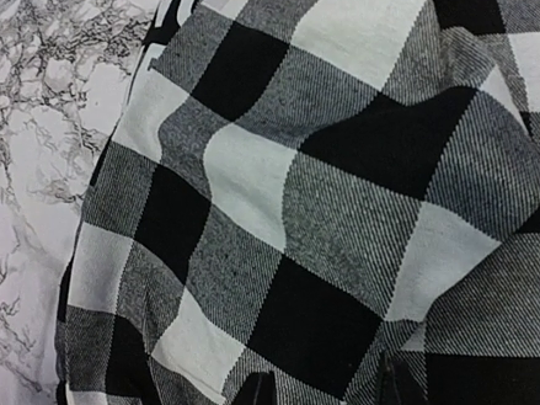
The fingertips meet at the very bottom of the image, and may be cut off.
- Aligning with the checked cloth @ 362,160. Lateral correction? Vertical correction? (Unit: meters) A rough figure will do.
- 0.01 m to the right, then 0.04 m up
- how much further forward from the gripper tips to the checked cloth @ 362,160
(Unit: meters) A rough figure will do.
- Approx. 0.04 m
